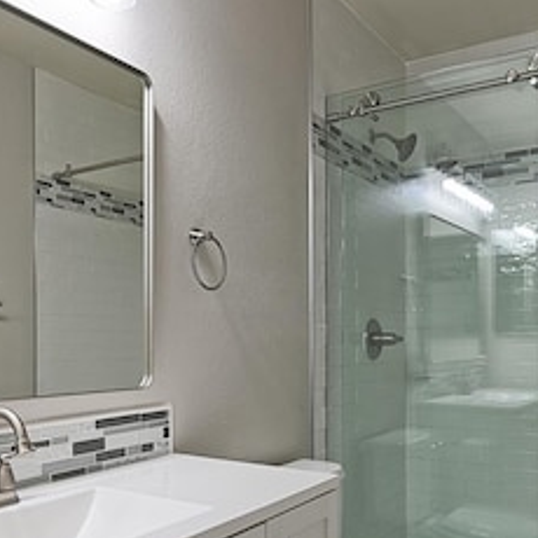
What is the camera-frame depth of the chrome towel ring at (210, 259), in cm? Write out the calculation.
Edge pixels: (206, 228), (211, 292)
Real size parallel to the image plane ≈ 17.3 cm
Size in the image = √((211 − 206)² + (292 − 228)²) = 64 px
Focal length ≈ 680 px
Distance = focal length × real size ÷ size in the image = 680 × 17.3 ÷ 64 = 183.8 cm
